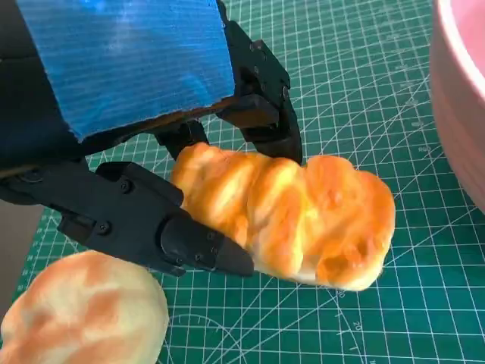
A straight line from the round pale bun at column 80, row 311 to point column 292, row 53 would be 9 inches long.
Looking through the camera, the round pale bun at column 80, row 311 is about 5 inches away.
Point column 362, row 329 and point column 53, row 324 are 5 inches apart.
